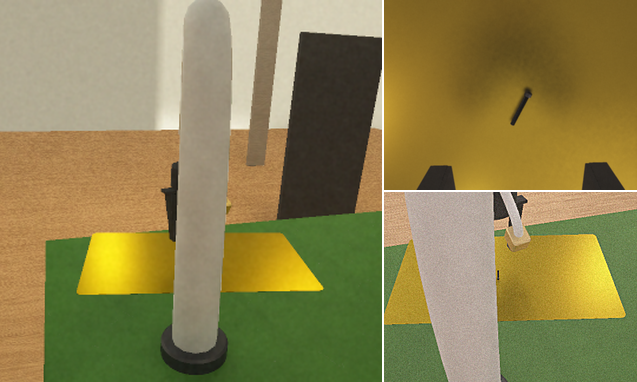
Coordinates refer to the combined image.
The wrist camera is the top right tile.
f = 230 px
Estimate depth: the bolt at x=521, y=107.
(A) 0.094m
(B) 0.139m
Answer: B
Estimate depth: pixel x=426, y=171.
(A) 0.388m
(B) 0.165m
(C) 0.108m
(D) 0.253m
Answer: B
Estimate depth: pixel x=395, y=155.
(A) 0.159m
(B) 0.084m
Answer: A
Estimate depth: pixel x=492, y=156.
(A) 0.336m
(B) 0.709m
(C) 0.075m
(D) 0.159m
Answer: D
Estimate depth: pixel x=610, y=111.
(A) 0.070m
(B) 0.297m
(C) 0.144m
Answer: C
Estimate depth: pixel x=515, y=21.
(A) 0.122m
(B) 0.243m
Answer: A
